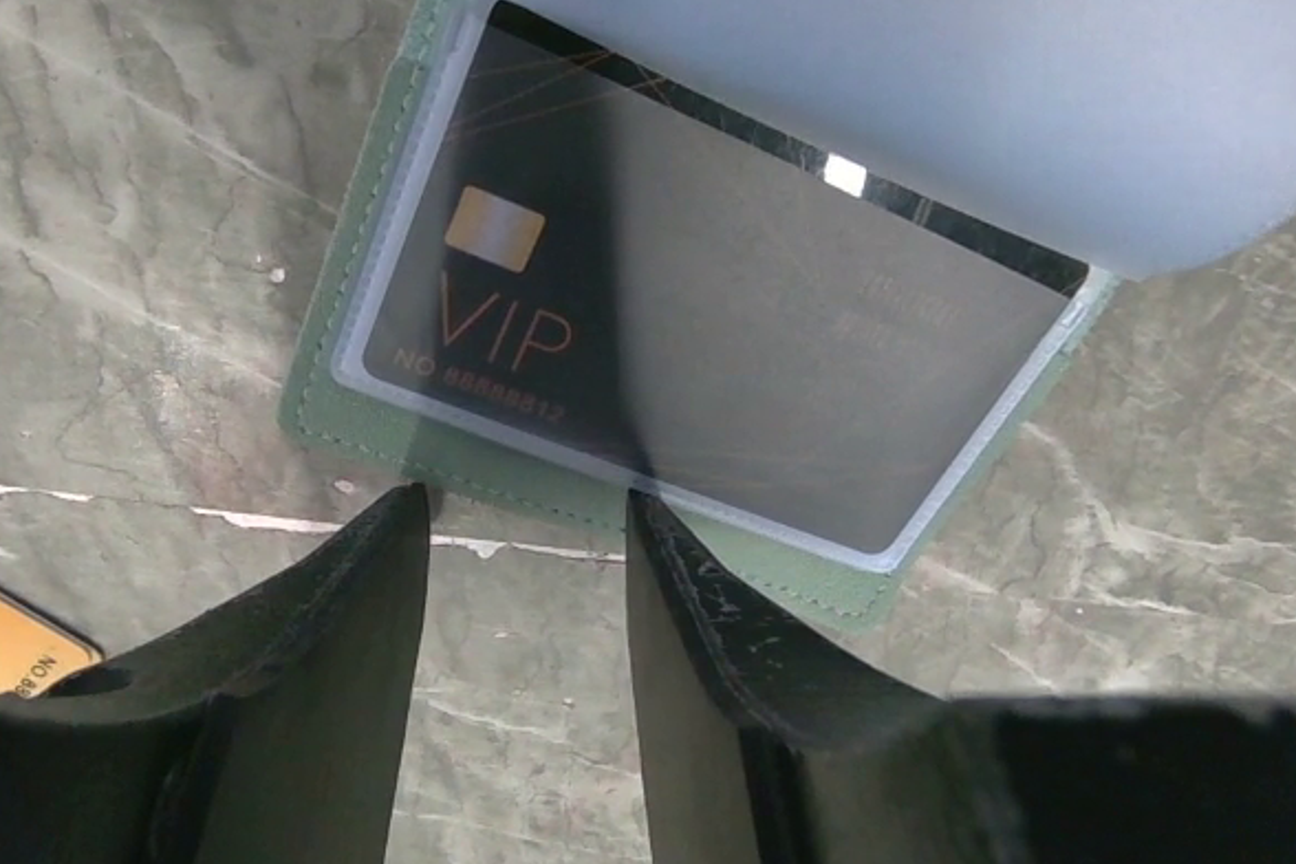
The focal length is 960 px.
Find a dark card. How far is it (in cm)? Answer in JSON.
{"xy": [750, 331], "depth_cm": 13.2}
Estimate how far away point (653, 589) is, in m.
0.105
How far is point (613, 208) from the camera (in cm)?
12.3
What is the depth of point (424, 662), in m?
0.171
